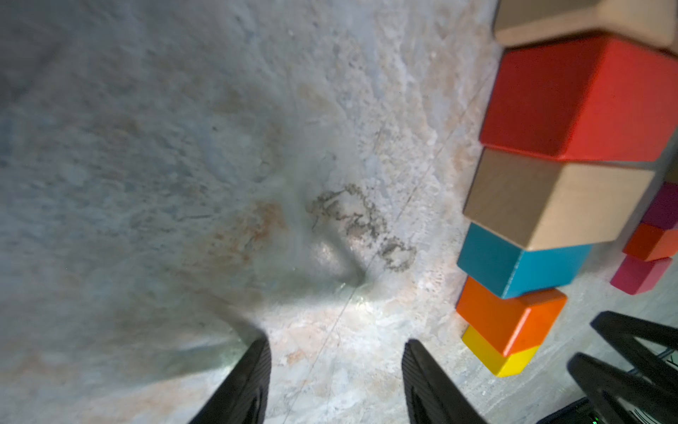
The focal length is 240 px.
1. Looking through the gripper camera, what's the vertical distance between the gripper's aim line and the yellow cube located at (505, 367)?
a. up: 2.7 centimeters
b. down: 2.7 centimeters
b
2. distance camera the yellow cube located at (505, 367)
a. 11.7 centimeters
b. 7.3 centimeters
a
3. How far left/right, up/down and in/out from the fingertips is the orange cube located at (514, 323)?
a. left: 7.8 centimeters, up: 0.3 centimeters, forward: 1.0 centimeters
b. right: 7.8 centimeters, up: 0.3 centimeters, forward: 1.0 centimeters
b
4. How far sideways must you move the gripper to be aligned with the yellow cube located at (505, 367)?
a. right: 8.4 centimeters
b. left: 8.4 centimeters
a
